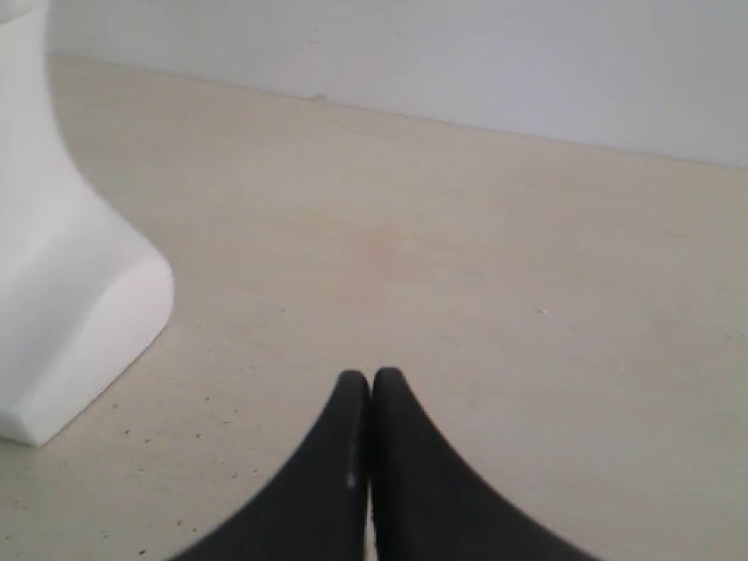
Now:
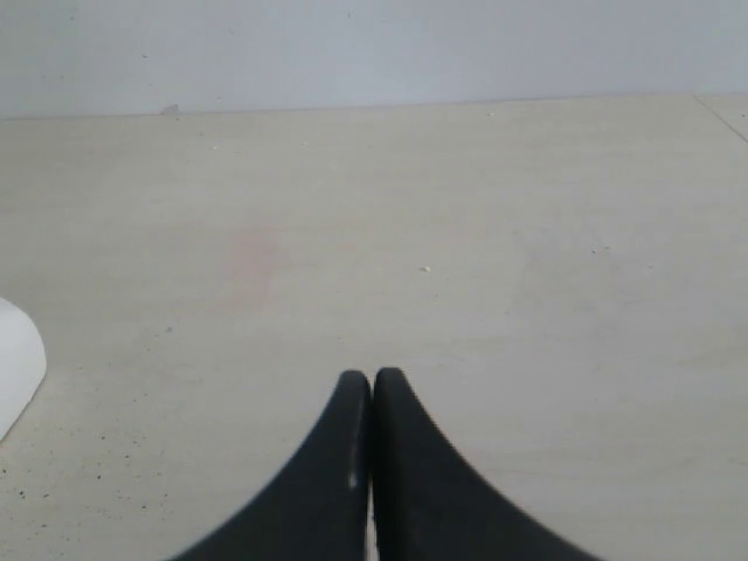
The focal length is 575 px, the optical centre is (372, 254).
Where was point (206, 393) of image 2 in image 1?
[307, 381]
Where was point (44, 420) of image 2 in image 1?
[158, 367]
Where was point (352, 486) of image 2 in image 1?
on the gripper
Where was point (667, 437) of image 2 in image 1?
out of view
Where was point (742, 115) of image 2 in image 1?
out of view
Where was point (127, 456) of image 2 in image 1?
[225, 423]
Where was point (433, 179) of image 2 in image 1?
[567, 221]
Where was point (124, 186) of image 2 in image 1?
[265, 162]
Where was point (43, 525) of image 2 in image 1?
[139, 467]
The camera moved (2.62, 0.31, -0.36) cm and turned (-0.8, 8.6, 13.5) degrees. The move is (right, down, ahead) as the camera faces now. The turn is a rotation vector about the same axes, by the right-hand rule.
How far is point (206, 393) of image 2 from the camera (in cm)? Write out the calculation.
Same point in image 1: (307, 381)
Lens distortion: small
Corrected for the turn = (307, 381) rotated by (0.8, -8.6, -13.5) degrees = (250, 398)
Parallax in x = 250 - 206 = 44 px
Pixels from centre = 250 - 372 = -122 px
Depth = (focal length * move right - pixels from centre * move ahead) / parallax = (575 * 2.62 - (-122) * (-0.36)) / 44 = (1506.5 - 43.92) / 44 = 1462.58 / 44 = 33.2 cm
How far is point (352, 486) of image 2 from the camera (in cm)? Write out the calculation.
Same point in image 1: it moves with the camera, so can't triangulate
Estimated depth: about 7.5 cm
